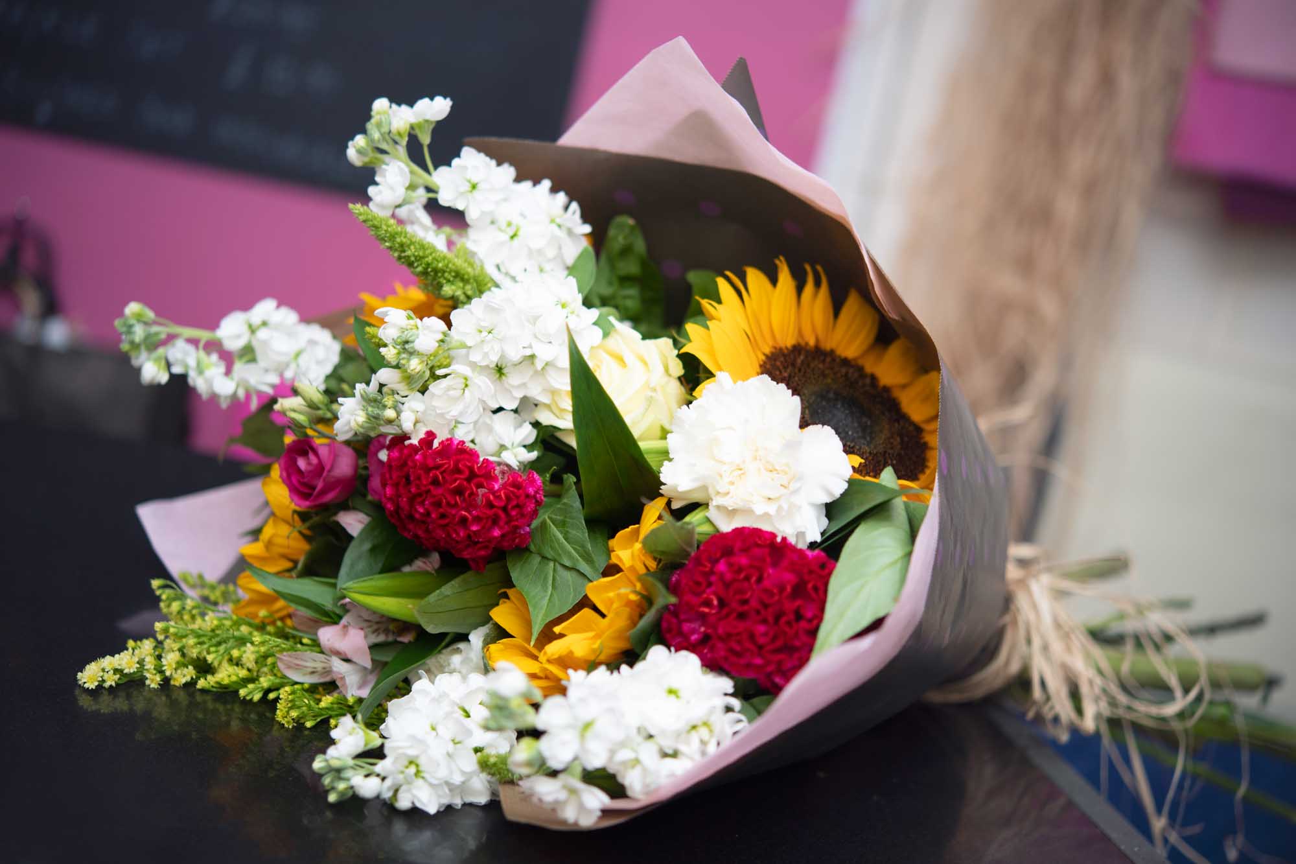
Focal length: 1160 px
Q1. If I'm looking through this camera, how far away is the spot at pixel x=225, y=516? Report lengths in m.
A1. Approximately 0.56 meters.

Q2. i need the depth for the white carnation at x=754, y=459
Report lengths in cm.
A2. Approximately 40 centimeters.

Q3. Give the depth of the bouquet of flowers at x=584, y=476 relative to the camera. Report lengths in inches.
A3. Approximately 17 inches.

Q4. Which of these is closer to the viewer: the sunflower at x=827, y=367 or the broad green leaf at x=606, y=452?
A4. The broad green leaf.

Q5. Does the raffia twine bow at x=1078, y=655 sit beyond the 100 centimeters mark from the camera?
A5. No.

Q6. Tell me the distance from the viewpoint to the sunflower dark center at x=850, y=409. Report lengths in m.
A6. Approximately 0.49 meters.

